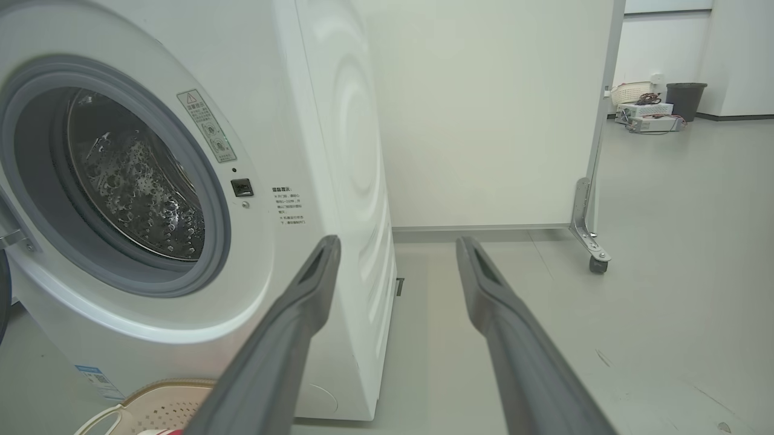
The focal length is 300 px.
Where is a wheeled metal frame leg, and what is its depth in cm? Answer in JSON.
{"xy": [600, 257], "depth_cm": 83.9}
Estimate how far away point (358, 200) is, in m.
0.51
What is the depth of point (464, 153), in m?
0.93
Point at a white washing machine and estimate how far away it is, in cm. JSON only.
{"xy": [191, 148], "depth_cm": 34.0}
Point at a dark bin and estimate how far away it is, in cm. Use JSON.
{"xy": [684, 92], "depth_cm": 261.3}
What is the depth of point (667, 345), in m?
0.62
